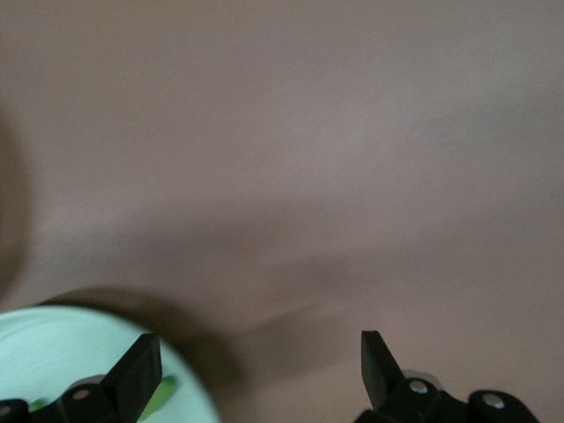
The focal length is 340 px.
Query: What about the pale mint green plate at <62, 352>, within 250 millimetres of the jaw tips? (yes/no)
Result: Yes.
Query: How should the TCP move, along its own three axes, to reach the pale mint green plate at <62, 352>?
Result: Left by 132 millimetres, down by 37 millimetres, forward by 52 millimetres.
